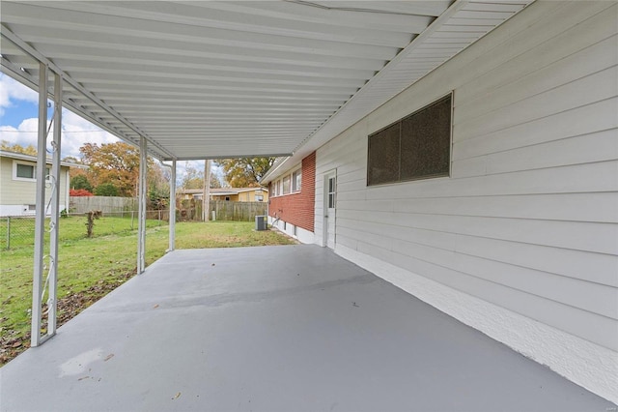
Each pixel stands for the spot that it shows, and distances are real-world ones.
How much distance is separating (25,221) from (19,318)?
29.6 ft

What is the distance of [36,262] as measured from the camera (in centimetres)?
232

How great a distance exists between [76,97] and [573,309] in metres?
5.86

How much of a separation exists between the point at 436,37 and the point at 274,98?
7.08ft

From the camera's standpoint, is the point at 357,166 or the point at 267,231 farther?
the point at 267,231

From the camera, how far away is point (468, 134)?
2.70 m

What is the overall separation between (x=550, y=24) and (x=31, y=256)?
10.5 meters

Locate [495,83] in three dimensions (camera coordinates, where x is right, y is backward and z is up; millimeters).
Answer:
(1851, -2426, 1210)

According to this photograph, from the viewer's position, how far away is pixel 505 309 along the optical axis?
230 cm

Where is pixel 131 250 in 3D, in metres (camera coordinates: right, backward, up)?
(-5.39, -7.45, -1.37)

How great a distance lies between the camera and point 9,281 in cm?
444

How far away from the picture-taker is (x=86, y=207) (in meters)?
17.4

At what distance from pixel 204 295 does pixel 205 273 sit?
4.14 feet

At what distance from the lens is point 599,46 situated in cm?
173

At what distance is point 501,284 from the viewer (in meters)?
2.33

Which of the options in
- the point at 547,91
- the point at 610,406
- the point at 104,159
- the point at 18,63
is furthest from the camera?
the point at 104,159

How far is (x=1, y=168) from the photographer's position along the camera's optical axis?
37.7ft

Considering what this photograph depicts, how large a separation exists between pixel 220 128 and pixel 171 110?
1.12 m

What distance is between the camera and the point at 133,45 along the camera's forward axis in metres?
2.34

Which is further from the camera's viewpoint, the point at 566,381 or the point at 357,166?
the point at 357,166

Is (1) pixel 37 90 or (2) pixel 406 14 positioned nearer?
(2) pixel 406 14

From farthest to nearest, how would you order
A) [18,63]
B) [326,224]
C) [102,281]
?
[326,224]
[102,281]
[18,63]

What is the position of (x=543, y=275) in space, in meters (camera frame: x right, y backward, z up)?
(1.93, -2.02, -0.57)
